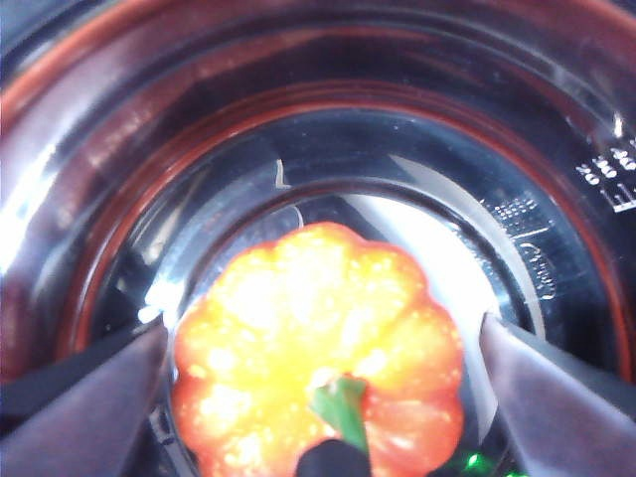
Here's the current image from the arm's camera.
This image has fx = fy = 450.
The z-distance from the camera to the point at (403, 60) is 0.13 m.
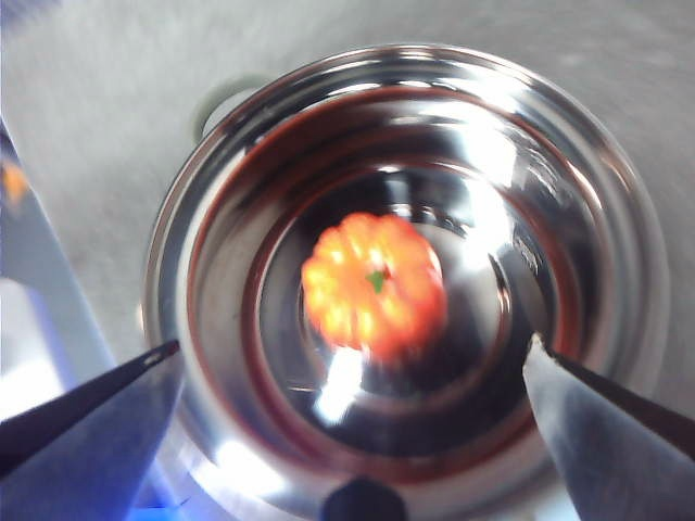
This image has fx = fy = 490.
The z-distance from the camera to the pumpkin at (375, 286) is 0.27 m.
